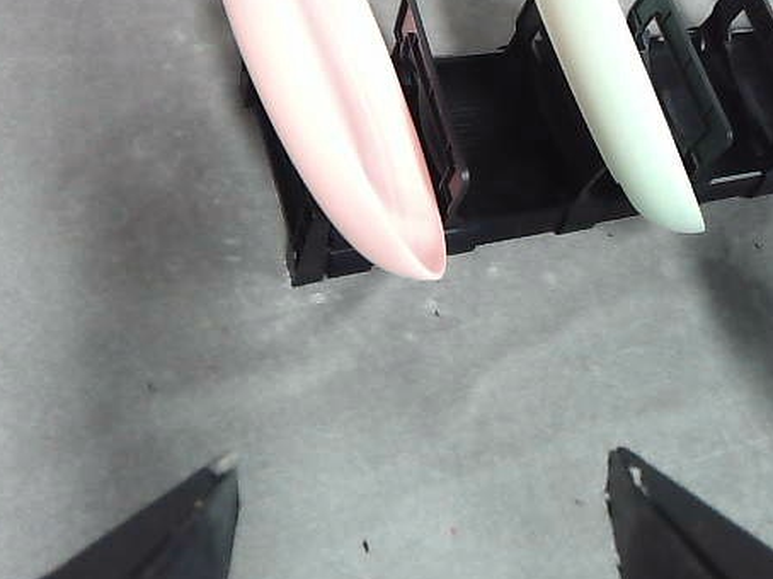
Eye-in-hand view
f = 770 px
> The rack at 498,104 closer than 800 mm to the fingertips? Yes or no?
Yes
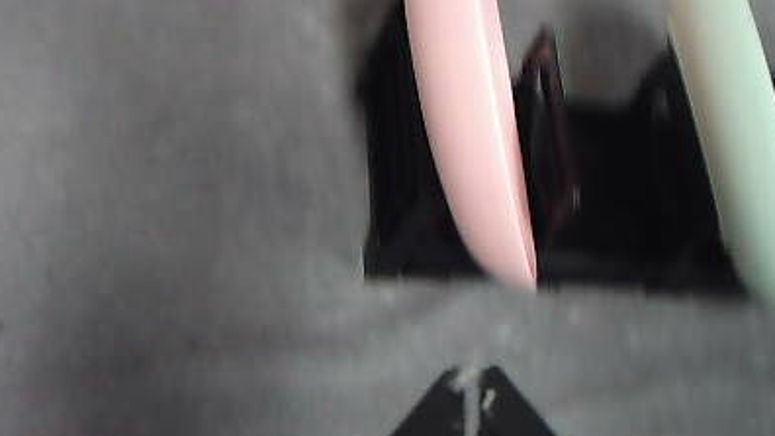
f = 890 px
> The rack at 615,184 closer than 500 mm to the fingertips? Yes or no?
Yes
